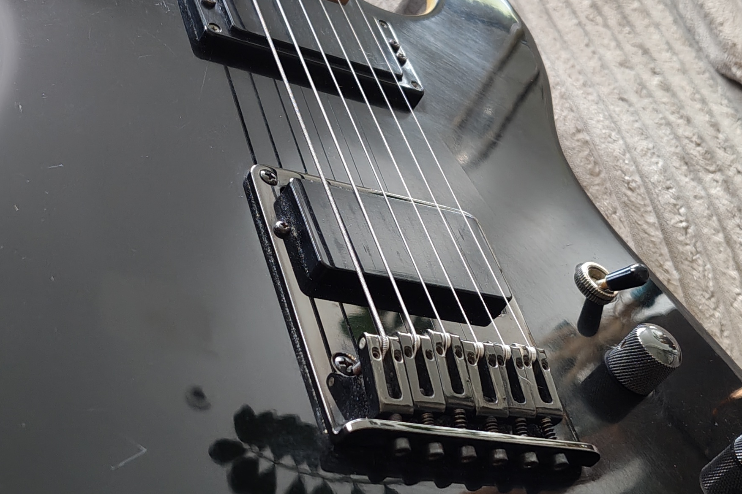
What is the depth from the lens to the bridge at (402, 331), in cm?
34.5
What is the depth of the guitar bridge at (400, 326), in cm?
34.5
